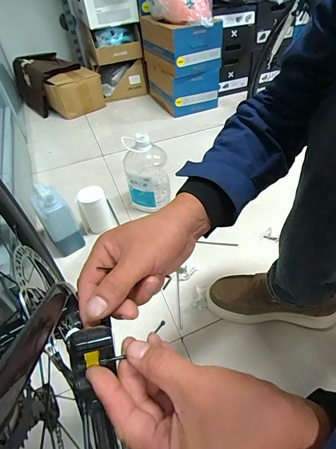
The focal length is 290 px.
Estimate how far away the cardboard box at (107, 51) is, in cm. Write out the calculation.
Edge pixels: (82, 42), (141, 42)
Actual size: about 29.4 cm
Size in pixels = 141 - 82 = 59 px
Depth = focal length * actual size / size in pixels = 290 * 29.4 / 59 = 144.5 cm
